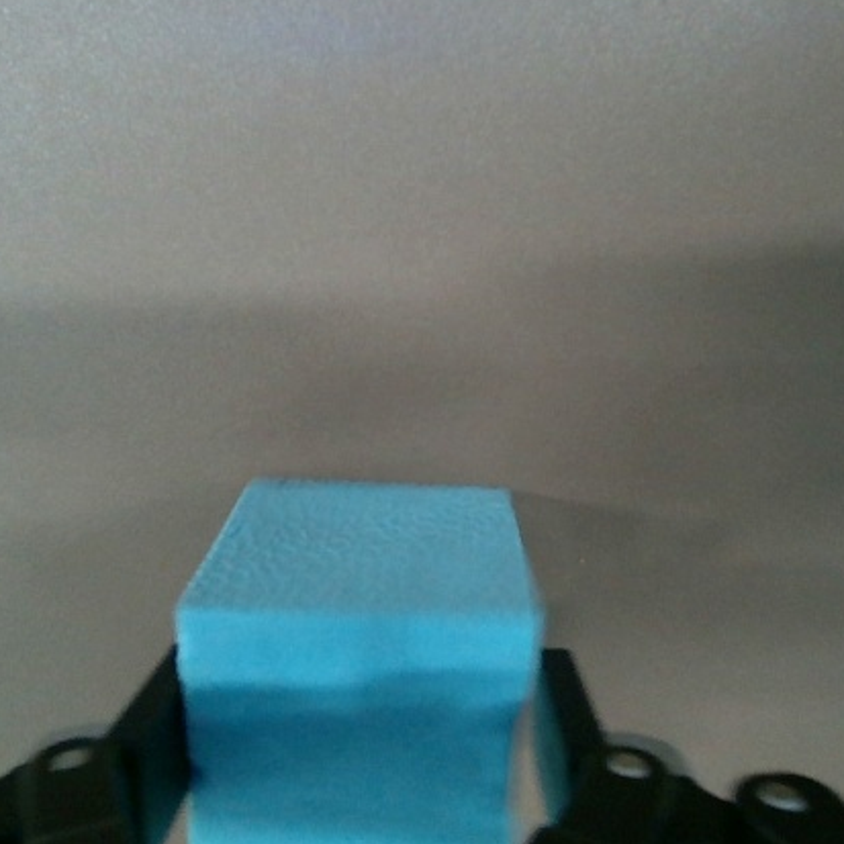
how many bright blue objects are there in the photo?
just one

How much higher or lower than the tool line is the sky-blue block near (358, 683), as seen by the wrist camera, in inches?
0.9 inches up

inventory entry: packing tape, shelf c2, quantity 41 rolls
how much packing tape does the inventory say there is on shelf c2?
the inventory lists 41 rolls of packing tape on shelf c2.

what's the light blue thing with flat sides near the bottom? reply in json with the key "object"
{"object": "block"}

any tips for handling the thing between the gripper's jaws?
hold it gently but evenly by its opposite sides so it doesn't slip or get squashed.

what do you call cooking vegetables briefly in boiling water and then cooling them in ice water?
blanching

